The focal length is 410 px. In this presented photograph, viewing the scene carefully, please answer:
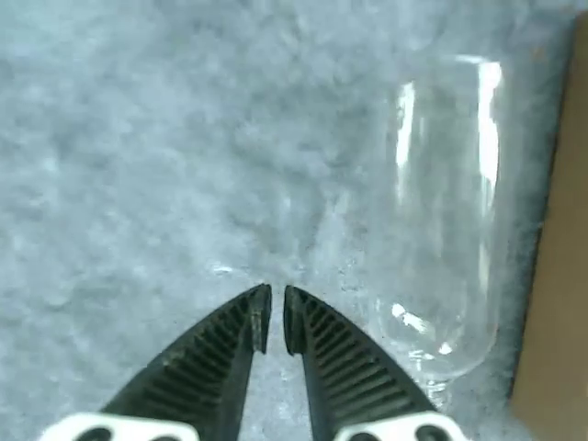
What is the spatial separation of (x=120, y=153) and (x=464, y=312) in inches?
5.39

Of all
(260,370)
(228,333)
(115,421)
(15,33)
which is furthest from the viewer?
(260,370)

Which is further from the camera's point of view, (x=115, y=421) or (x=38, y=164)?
(x=38, y=164)

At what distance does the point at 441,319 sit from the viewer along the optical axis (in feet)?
0.53

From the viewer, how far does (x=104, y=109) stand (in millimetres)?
132

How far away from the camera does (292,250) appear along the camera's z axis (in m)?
0.15

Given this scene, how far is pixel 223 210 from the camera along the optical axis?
0.14 metres

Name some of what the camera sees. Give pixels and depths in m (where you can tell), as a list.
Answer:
- cardboard box [562,277]: 0.146 m
- uncapped clear bottle [446,221]

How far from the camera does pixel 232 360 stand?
93 millimetres

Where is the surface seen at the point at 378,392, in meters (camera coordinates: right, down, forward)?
(0.015, 0.035, 0.084)

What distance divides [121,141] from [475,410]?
0.553ft

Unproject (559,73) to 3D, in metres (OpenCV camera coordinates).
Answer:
(0.092, -0.053, 0.149)

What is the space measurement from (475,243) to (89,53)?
14.7cm

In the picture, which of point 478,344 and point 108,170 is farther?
point 478,344

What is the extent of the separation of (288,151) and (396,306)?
71 millimetres

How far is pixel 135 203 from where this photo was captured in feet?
0.46

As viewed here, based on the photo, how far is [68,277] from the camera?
141mm

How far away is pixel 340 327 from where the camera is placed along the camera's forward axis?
108mm
